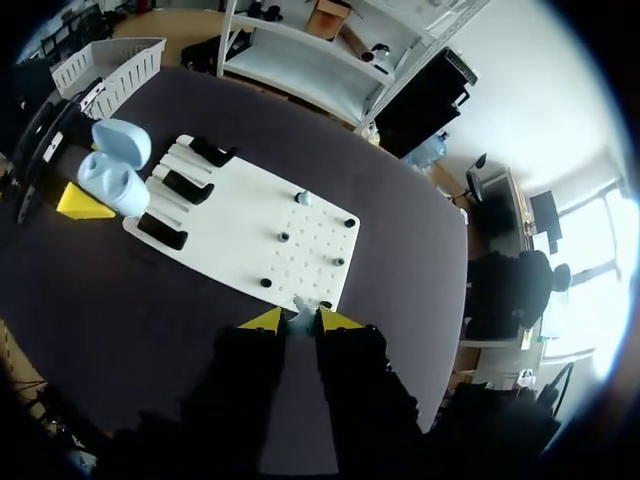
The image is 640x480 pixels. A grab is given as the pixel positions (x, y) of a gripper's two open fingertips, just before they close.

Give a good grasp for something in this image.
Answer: [[180, 207], [197, 178]]

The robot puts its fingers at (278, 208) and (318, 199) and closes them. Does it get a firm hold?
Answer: Yes

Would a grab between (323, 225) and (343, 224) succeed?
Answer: No

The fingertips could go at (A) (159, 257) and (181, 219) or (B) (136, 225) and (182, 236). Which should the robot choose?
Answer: A

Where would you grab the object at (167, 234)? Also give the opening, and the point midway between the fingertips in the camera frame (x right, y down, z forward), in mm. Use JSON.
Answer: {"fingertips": [[158, 251], [174, 219]], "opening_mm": 43, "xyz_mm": [-161, 2, 202]}

